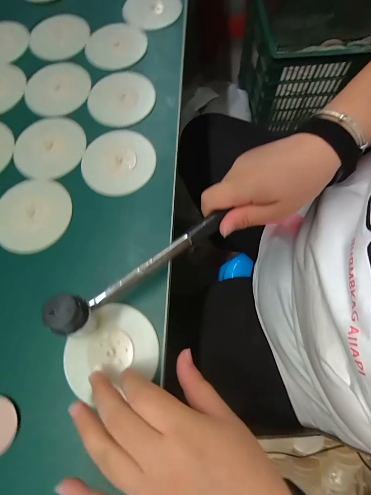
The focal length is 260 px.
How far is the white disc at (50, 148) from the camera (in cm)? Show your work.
Edges: (14, 147), (86, 147)
True size ≈ 8.7 cm
Size in the image = 86 - 14 = 72 px
Depth = focal length · true size / size in the image = 260 · 8.7 / 72 = 31.4 cm
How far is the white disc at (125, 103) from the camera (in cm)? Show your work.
Edges: (87, 98), (156, 98)
True size ≈ 8.9 cm
Size in the image = 156 - 87 = 69 px
Depth = focal length · true size / size in the image = 260 · 8.9 / 69 = 33.5 cm
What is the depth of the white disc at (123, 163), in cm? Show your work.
Edges: (81, 163), (156, 163)
True size ≈ 8.9 cm
Size in the image = 156 - 81 = 75 px
Depth = focal length · true size / size in the image = 260 · 8.9 / 75 = 30.9 cm
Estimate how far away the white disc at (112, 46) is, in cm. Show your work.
Edges: (85, 47), (147, 46)
True size ≈ 8.9 cm
Size in the image = √((147 - 85)² + (47 - 46)²) = 62 px
Depth = focal length · true size / size in the image = 260 · 8.9 / 62 = 37.3 cm
